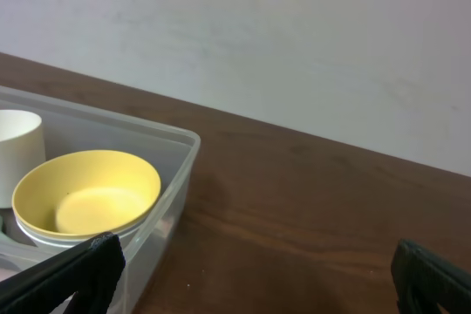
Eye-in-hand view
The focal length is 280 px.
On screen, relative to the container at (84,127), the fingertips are lower.
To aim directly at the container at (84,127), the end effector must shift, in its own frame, down.
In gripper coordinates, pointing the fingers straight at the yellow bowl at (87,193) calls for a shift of 17 centimetres left and 8 centimetres down.
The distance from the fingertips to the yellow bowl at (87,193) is 25 centimetres.
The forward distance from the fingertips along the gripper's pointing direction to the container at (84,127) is 23 centimetres.
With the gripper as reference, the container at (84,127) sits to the left.
